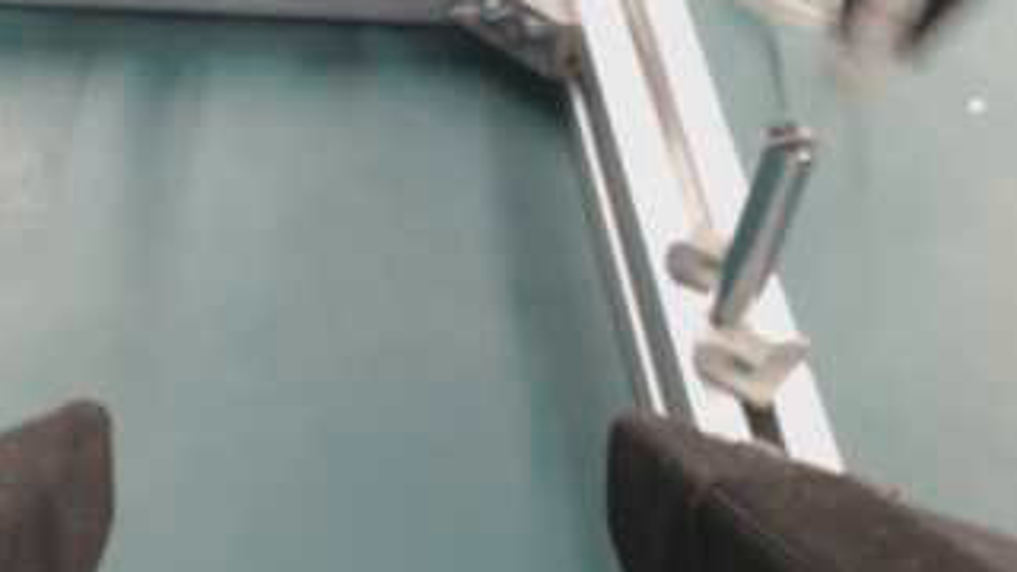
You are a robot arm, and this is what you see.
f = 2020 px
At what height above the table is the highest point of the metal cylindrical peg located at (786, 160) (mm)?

83 millimeters

